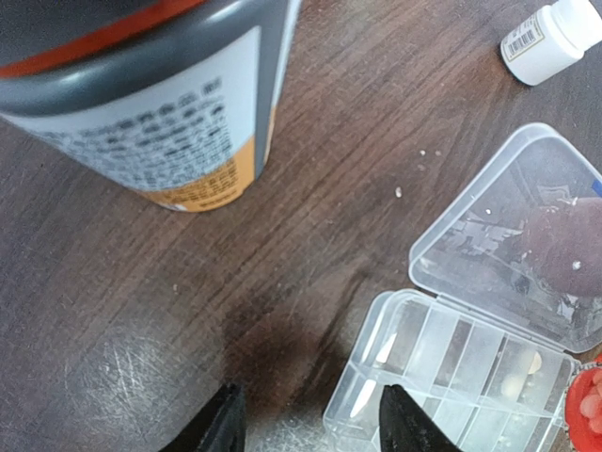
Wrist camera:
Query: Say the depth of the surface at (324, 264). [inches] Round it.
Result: Close to 4 in.
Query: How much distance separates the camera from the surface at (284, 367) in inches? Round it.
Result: The depth is 4 in.
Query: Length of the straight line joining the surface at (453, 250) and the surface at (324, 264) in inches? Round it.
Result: I'd say 2 in.
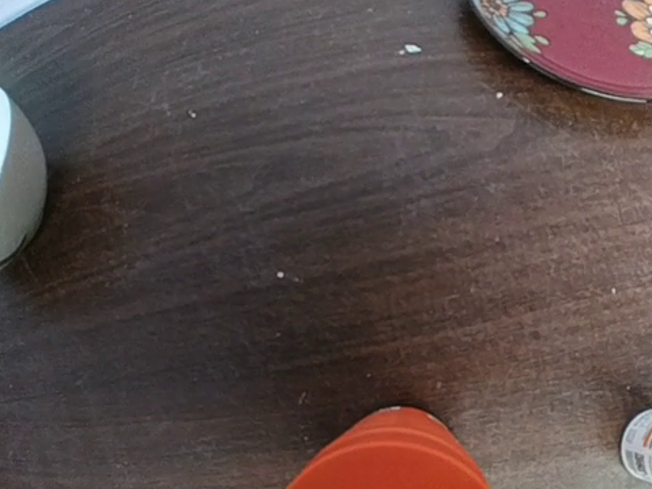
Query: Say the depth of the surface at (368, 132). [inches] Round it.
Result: Close to 9 in.
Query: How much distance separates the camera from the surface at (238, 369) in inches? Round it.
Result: The depth is 8 in.
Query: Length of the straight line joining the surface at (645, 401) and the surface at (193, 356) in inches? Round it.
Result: I'd say 8 in.
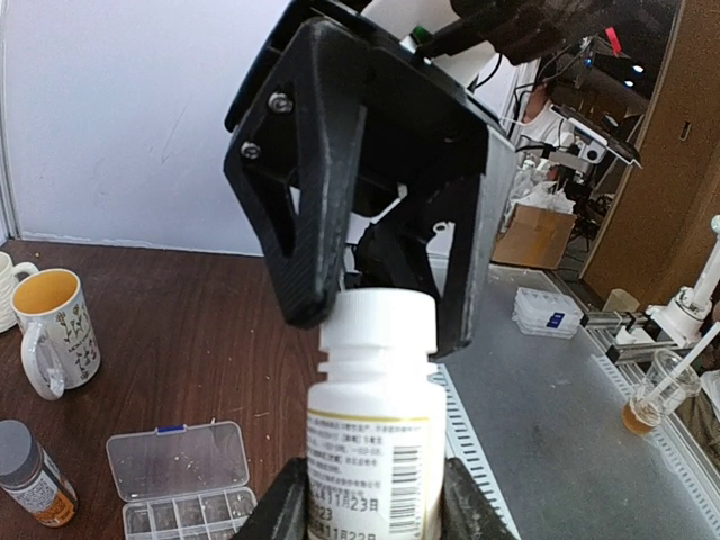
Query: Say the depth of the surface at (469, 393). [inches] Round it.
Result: Close to 20 in.
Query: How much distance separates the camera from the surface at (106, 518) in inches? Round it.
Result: The depth is 10 in.
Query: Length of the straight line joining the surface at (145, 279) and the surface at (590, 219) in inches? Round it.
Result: I'd say 148 in.
